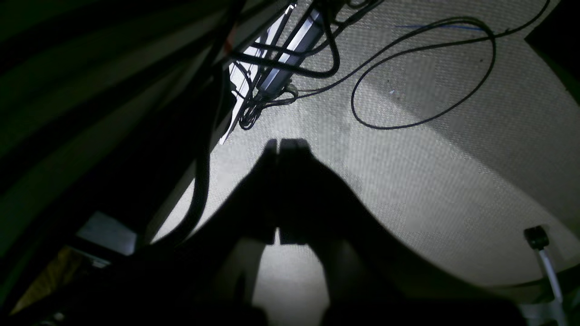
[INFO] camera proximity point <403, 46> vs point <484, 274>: point <403, 46>
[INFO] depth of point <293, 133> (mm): 691
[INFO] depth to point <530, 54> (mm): 490
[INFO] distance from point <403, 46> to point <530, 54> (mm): 247
